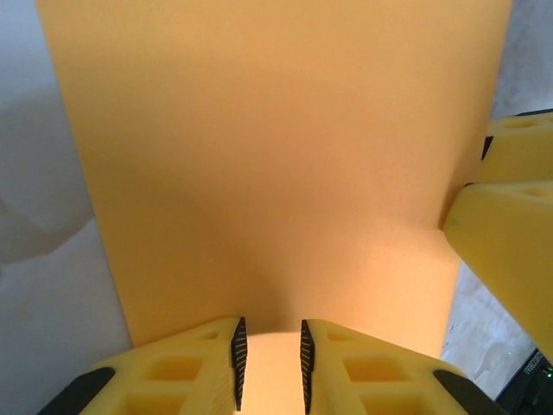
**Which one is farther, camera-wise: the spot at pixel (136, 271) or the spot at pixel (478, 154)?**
The spot at pixel (478, 154).

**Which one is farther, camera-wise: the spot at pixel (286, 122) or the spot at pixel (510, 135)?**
The spot at pixel (510, 135).

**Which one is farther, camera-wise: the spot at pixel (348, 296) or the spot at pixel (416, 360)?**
The spot at pixel (348, 296).

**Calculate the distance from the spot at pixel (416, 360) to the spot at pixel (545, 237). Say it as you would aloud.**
Thirty-five millimetres.

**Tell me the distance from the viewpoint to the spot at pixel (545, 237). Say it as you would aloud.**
Sixty-five millimetres.

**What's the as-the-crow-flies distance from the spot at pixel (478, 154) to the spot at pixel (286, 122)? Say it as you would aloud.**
Eighty-six millimetres.

